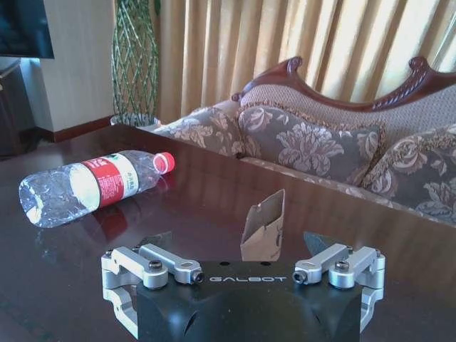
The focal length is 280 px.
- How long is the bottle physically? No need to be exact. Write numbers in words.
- twenty-one centimetres
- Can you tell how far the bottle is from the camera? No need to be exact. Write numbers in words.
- thirty centimetres
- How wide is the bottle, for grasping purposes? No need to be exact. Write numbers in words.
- six centimetres
